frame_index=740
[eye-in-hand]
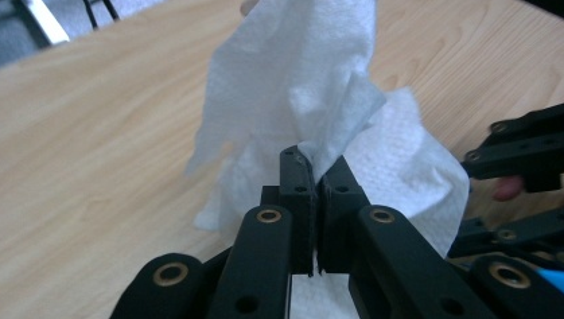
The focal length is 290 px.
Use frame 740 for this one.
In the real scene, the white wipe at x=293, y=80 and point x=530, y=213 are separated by 211 millimeters, point to point.
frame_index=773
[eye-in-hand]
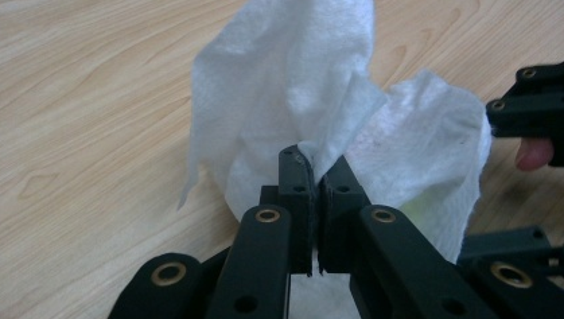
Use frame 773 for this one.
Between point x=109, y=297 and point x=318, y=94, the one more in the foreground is point x=318, y=94.
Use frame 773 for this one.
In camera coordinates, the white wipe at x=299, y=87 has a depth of 108 millimeters.
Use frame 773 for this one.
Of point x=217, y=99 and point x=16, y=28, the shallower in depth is point x=217, y=99.
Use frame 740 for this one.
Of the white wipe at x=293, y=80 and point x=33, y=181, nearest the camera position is the white wipe at x=293, y=80.
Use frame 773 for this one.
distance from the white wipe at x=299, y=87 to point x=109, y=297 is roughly 135 millimeters
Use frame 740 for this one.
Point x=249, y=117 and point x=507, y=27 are 346 millimeters apart.
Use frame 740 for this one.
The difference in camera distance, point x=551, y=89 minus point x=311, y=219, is 193 millimeters.
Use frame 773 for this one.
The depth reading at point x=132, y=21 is 233 millimeters.
